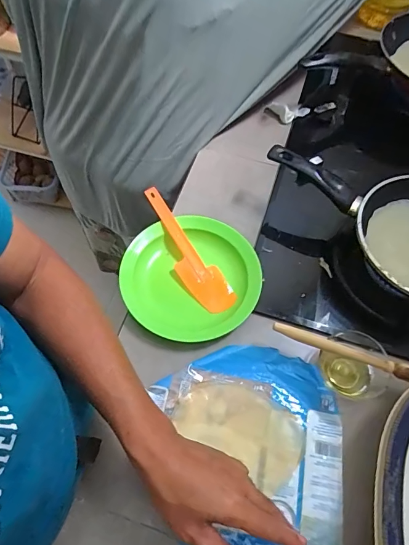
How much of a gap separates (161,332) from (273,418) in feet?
0.611

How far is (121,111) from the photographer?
655mm

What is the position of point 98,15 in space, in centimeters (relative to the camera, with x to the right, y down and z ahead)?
(-15.4, -36.9, 55.3)

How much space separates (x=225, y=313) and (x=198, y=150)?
33.8 cm

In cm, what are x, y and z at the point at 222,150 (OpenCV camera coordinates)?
(3.2, -22.9, 72.4)

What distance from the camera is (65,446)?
0.348 metres

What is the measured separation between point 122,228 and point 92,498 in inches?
22.50

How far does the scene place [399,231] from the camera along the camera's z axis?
0.584m

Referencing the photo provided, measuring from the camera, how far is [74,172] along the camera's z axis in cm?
78.0

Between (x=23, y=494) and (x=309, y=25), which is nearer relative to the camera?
(x=23, y=494)

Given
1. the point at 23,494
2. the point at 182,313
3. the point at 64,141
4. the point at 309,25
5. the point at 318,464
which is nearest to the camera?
the point at 23,494

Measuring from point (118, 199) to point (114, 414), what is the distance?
1.708ft

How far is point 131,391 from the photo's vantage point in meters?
0.372

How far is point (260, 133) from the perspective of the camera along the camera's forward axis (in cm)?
72.8

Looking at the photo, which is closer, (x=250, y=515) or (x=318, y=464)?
(x=250, y=515)

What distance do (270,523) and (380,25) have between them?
0.996 meters

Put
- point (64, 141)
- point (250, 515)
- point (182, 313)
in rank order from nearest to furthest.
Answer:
point (250, 515) → point (182, 313) → point (64, 141)

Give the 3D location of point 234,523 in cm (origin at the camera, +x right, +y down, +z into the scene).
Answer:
(2.7, 23.0, 33.8)

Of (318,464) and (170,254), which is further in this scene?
(170,254)

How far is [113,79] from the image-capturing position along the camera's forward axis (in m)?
0.619

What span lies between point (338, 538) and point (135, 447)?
26.9 cm

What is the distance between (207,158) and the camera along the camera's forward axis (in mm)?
727

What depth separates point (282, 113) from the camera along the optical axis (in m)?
0.756
